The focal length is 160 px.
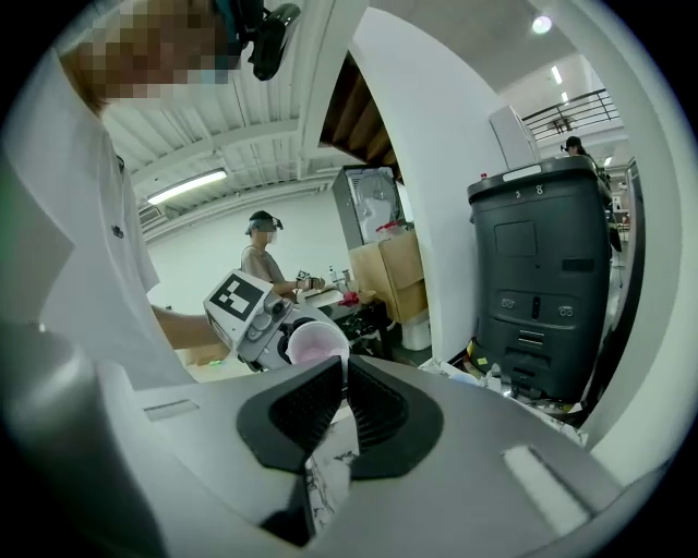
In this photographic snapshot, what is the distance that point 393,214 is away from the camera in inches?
64.10

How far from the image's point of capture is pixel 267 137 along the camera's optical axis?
1.51 metres

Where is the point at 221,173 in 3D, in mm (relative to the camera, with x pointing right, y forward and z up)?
(-1609, 1594, 1304)

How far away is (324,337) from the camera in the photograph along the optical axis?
0.21 m

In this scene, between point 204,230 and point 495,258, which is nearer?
point 495,258

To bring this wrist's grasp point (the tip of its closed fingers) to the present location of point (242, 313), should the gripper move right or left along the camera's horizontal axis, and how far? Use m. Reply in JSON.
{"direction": "left", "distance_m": 0.119}

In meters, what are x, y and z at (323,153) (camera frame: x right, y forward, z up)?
(-0.358, 2.075, 1.803)

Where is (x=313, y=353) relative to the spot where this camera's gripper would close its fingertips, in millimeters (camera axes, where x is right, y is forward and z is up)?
(-39, 102, -54)

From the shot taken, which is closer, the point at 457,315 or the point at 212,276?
the point at 457,315

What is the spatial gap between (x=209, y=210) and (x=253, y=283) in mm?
3632

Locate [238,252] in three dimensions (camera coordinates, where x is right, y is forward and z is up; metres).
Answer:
(-2.182, 2.909, 0.464)

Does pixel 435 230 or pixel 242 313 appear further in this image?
pixel 435 230

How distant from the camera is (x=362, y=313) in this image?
0.86 metres

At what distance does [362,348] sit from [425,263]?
2.894ft

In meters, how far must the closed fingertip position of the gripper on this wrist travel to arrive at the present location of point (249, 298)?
0.15

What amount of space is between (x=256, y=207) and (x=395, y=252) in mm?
3291

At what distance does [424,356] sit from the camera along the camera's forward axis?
106.5cm

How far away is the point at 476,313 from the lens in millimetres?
878

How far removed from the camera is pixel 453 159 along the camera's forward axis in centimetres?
74.9

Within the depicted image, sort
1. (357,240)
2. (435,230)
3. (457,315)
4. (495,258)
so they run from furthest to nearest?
1. (357,240)
2. (457,315)
3. (435,230)
4. (495,258)

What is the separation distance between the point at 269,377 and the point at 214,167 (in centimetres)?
297.1

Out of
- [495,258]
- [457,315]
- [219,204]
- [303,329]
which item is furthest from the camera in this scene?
[219,204]

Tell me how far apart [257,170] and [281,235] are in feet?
4.34

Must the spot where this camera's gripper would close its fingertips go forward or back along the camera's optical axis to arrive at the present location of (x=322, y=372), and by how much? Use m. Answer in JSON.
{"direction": "back", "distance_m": 0.018}

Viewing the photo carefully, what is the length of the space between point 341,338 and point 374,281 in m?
0.79

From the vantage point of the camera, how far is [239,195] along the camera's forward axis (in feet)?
8.70

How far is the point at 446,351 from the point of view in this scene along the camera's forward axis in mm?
833
